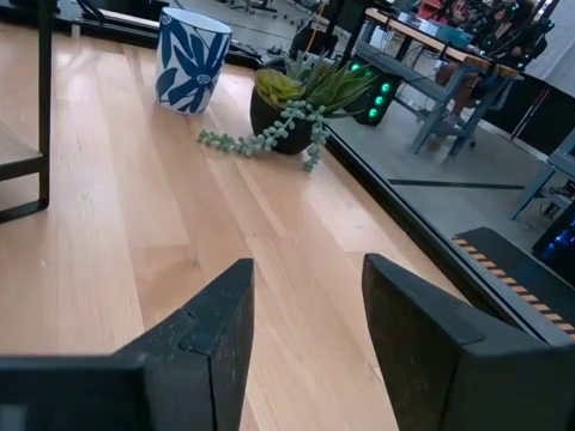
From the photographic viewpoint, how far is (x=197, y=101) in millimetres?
477

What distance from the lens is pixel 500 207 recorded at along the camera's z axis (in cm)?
318.0

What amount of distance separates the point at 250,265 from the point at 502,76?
3998 millimetres

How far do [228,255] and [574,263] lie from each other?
3151 mm

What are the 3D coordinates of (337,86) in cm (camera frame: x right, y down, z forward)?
(5.7, -15.0, 45.3)

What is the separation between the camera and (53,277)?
0.228 meters

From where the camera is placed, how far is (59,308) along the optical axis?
0.213m

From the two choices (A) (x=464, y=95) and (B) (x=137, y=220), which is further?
(A) (x=464, y=95)

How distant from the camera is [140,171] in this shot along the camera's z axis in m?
0.349

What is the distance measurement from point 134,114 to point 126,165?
0.116 m

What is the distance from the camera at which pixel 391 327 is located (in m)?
0.085

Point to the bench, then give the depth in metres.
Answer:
(123,216), 0.293 metres

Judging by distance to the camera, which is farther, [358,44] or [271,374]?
[358,44]

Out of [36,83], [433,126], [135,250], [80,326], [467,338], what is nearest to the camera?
[467,338]

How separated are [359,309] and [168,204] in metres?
0.179

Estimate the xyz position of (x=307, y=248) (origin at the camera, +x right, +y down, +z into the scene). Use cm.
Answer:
(1.7, 2.9, 34.3)

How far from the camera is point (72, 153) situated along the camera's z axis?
0.334m

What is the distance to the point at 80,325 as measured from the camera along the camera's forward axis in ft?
0.689
